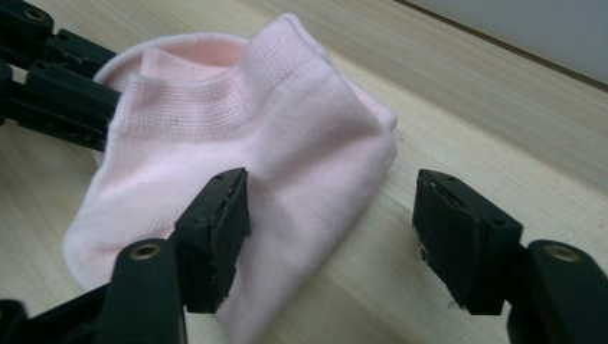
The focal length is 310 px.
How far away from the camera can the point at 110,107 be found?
101mm

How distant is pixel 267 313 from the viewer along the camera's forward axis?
0.323ft

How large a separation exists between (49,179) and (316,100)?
11.6 centimetres

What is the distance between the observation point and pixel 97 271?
0.262 feet

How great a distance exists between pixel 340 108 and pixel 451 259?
4.9 centimetres

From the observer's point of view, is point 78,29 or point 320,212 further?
point 78,29

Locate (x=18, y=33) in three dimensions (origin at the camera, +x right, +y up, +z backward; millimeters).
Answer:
(-90, 44, -98)

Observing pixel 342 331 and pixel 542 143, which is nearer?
pixel 342 331

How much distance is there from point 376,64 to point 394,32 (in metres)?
0.021

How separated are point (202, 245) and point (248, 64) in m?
0.062

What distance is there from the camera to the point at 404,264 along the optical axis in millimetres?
106

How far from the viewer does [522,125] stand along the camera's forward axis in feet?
0.405

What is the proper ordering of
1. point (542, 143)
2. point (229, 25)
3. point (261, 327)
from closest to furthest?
point (261, 327) → point (542, 143) → point (229, 25)

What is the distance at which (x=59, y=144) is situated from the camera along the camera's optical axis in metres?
0.133

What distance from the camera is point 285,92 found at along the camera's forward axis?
3.75 inches

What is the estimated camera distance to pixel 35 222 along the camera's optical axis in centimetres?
12.0

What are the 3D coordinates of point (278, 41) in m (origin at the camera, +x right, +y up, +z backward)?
(-0.008, 0.040, -0.095)

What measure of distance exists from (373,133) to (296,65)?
31 millimetres

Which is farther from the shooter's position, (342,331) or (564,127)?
(564,127)

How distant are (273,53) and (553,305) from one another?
89 millimetres

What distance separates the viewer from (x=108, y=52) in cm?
11.0

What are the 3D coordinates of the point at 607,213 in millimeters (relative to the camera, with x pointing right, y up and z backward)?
(106, -15, -109)

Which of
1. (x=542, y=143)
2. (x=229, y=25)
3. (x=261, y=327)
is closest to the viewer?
(x=261, y=327)
